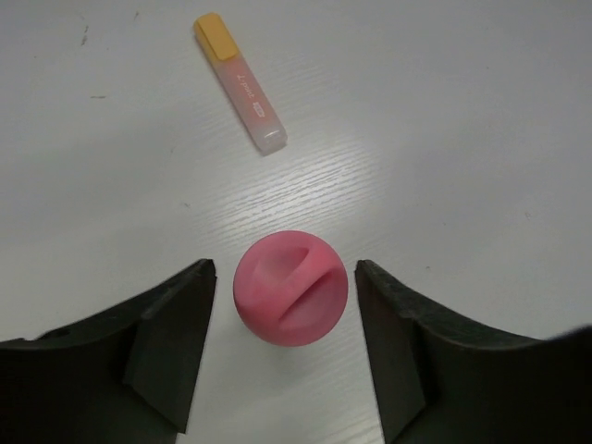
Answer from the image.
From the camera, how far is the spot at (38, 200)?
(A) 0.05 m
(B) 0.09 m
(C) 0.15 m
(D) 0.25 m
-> D
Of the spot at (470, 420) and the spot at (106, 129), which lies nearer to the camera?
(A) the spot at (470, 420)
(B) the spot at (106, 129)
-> A
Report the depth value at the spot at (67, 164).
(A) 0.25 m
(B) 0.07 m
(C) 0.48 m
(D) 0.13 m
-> A
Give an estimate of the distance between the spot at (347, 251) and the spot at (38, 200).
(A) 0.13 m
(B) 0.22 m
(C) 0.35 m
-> B
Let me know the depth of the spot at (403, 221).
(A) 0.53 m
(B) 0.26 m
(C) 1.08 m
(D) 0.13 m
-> B
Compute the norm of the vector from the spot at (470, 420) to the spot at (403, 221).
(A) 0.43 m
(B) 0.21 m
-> B
